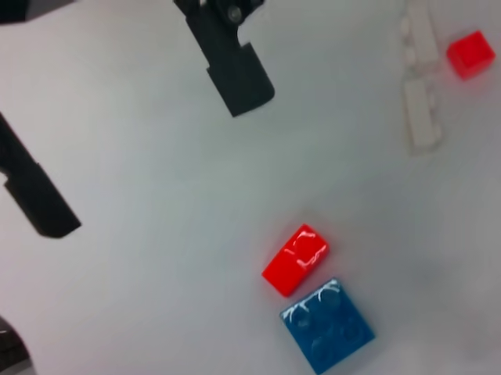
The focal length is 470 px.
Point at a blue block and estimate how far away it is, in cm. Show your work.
Pixel: (328, 327)
Endpoints: (298, 344), (355, 307)
Span in the image = sqrt((355 - 298)^2 + (344 - 307)^2) = 68 px
Physical span ≈ 3.0 cm
Distance = focal length * physical span / span in the image = 470 * 3.0 / 68 = 20.7 cm
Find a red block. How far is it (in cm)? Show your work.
Pixel: (296, 258)
Endpoints: (273, 286), (318, 234)
Span in the image = sqrt((318 - 273)^2 + (286 - 234)^2) = 69 px
Physical span ≈ 3.1 cm
Distance = focal length * physical span / span in the image = 470 * 3.1 / 69 = 21.1 cm
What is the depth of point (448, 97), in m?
0.232
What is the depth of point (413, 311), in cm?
21.4
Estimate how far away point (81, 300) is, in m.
0.237
